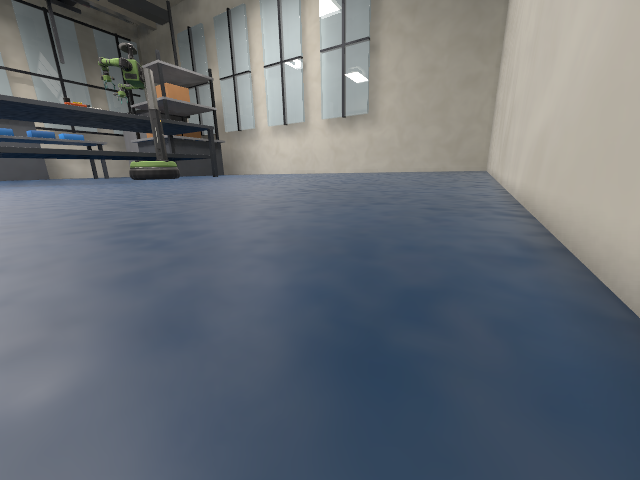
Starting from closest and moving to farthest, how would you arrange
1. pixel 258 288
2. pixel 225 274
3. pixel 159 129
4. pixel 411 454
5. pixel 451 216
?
pixel 411 454 → pixel 258 288 → pixel 225 274 → pixel 451 216 → pixel 159 129

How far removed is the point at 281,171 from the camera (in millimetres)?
7142

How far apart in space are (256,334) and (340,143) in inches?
252.96

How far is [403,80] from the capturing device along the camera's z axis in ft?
16.970

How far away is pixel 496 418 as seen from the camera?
0.083 metres

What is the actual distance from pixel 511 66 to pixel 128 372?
77.83 inches

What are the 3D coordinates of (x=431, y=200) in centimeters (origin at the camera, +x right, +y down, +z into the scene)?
(26.8, -9.5, 63.8)

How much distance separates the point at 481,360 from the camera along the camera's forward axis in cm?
10.8

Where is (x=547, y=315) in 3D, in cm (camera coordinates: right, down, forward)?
(11.9, 4.0, 13.9)

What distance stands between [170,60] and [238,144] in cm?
373.1

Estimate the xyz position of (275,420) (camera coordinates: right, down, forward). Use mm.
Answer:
(-14, 57, 84)

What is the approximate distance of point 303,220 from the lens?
419 mm

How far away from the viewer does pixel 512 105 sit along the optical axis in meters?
1.049

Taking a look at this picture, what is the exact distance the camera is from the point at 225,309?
0.501 ft

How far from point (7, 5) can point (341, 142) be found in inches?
344.93

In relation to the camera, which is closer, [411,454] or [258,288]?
[411,454]

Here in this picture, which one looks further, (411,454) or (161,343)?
(161,343)

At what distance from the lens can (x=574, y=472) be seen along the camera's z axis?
0.223 ft

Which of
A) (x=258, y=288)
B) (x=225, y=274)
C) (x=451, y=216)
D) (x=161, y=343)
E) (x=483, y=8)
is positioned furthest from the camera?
(x=483, y=8)

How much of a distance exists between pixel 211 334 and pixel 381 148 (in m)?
6.056

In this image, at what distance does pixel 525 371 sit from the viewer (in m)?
0.102

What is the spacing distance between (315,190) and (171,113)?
802.3cm
